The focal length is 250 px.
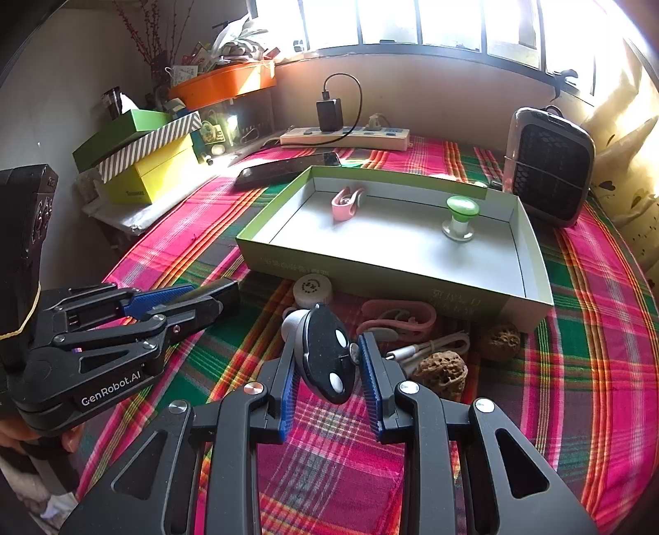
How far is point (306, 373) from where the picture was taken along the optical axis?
8.6 cm

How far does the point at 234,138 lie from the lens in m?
0.506

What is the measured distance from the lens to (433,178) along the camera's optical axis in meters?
0.230

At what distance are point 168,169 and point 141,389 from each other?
46.5 cm

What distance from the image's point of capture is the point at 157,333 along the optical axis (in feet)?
0.348

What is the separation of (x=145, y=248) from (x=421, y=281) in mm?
330

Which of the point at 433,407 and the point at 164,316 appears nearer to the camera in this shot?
the point at 433,407

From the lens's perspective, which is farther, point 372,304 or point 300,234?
point 300,234

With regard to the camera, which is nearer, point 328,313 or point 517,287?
point 328,313

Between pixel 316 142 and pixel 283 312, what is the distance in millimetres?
382

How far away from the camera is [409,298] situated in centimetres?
15.9

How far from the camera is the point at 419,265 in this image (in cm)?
19.7

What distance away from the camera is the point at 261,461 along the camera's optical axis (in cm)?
11.0

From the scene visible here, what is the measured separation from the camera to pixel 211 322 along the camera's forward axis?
0.153 meters

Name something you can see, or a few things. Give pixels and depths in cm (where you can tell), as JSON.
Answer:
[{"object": "white cable", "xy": [432, 346]}, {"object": "white round cap", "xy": [311, 288], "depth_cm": 16.9}, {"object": "small heater", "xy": [550, 165]}, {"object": "grey mouse-shaped gadget", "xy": [325, 354], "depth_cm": 9.8}, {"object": "pink clip", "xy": [344, 202], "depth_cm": 24.9}]

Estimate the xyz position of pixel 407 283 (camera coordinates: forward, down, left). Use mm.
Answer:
(151, 5, -49)

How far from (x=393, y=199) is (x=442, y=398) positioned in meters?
0.214

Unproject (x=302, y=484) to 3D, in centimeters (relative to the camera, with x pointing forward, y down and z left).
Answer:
(10.0, 11.0, 1.3)
